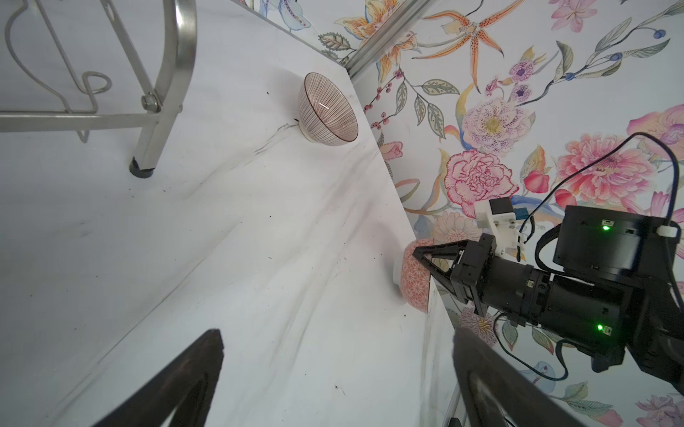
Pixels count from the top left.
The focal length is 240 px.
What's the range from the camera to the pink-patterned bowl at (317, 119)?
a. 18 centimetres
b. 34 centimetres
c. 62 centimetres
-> b
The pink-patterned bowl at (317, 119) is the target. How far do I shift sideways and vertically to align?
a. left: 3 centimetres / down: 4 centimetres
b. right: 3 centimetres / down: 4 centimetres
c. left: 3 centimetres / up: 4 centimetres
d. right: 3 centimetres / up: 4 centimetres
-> c
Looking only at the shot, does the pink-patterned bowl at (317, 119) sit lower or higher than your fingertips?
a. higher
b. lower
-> a
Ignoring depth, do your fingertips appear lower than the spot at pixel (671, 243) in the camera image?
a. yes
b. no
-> a
